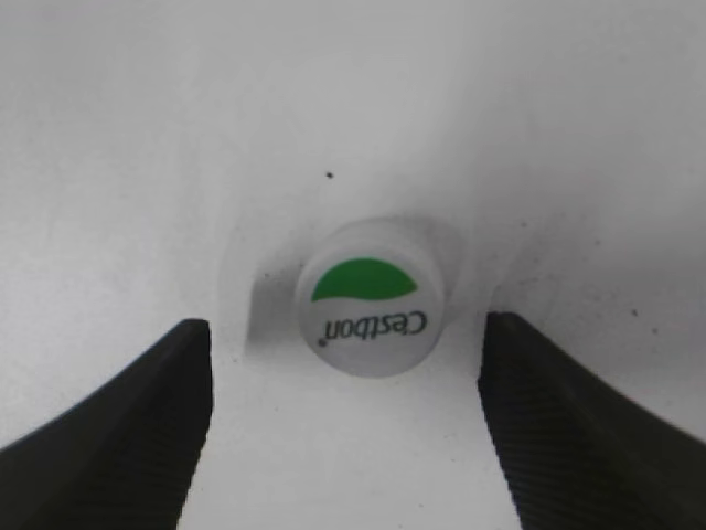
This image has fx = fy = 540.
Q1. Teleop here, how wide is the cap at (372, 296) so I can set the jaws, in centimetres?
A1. about 3.1 centimetres

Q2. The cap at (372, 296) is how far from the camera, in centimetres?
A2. about 11.0 centimetres

